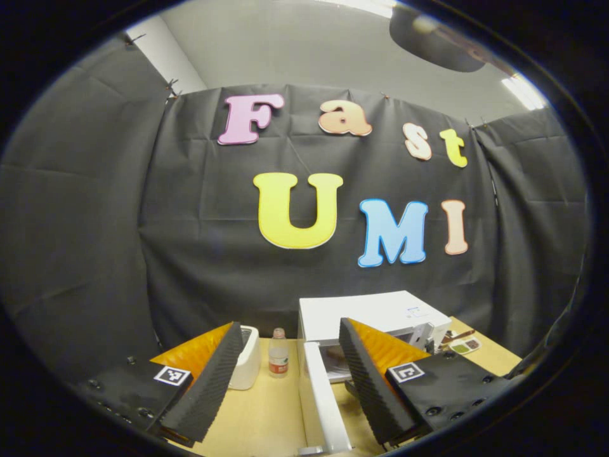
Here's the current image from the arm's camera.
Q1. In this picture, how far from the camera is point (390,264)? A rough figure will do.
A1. approximately 81 cm

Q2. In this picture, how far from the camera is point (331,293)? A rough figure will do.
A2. approximately 77 cm

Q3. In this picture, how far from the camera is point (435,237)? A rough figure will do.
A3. approximately 85 cm

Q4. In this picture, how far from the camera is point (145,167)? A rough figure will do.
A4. approximately 66 cm

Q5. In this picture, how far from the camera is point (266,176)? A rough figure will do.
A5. approximately 76 cm

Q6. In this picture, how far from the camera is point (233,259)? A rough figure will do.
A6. approximately 72 cm

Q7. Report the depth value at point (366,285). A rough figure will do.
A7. approximately 80 cm

